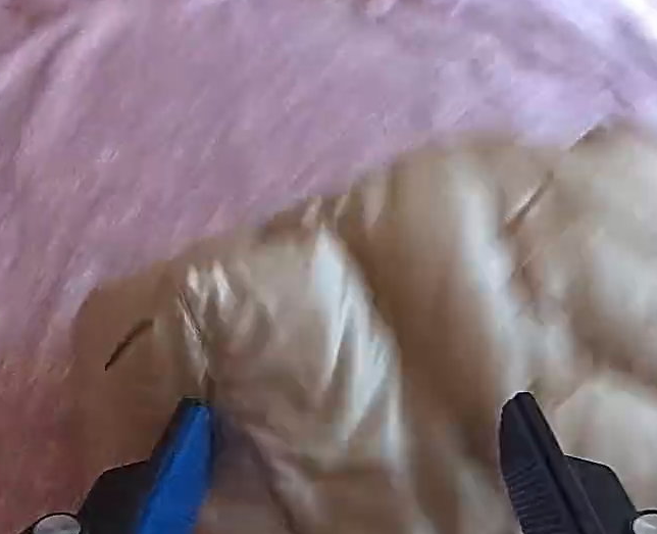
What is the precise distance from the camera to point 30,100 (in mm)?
406

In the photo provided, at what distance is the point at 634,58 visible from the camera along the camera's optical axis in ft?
2.031

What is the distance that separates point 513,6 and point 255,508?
687mm

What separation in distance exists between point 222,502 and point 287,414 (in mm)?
25

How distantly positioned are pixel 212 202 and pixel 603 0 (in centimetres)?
72.8

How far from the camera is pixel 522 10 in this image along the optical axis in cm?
65.8

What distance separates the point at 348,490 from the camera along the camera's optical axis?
12.3cm

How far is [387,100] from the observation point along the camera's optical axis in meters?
0.461

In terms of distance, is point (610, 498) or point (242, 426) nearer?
point (610, 498)

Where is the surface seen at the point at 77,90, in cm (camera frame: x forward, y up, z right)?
(42.5, 13.0, -18.7)

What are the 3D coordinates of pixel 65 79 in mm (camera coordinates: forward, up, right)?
(433, 142, -201)

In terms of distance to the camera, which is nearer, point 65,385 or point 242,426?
point 242,426

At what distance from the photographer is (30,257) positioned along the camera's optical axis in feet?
0.957

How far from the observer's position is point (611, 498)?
0.078 m

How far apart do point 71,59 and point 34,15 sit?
142mm

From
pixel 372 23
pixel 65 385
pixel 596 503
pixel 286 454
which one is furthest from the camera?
pixel 372 23

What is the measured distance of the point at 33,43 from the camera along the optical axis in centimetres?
46.1

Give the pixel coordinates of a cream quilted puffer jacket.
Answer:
(445, 425)
